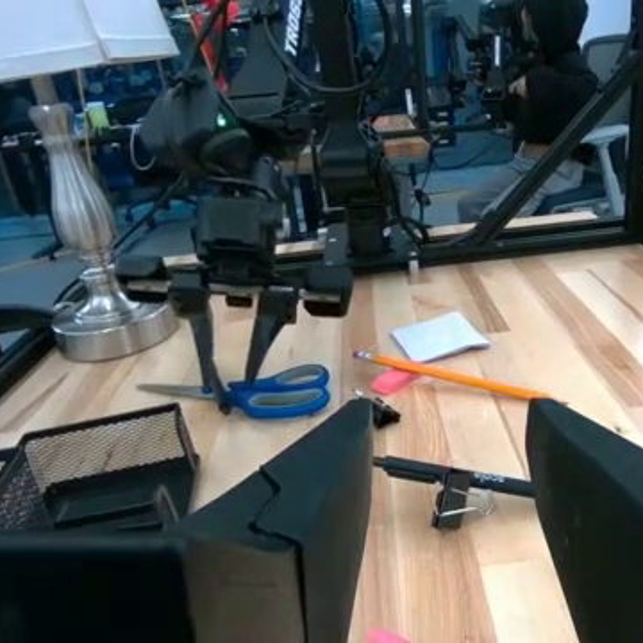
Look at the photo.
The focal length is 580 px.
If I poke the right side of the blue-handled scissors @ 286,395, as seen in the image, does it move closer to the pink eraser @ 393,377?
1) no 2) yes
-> 1) no
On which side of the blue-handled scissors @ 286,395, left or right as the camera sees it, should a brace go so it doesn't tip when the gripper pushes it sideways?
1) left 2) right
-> 1) left
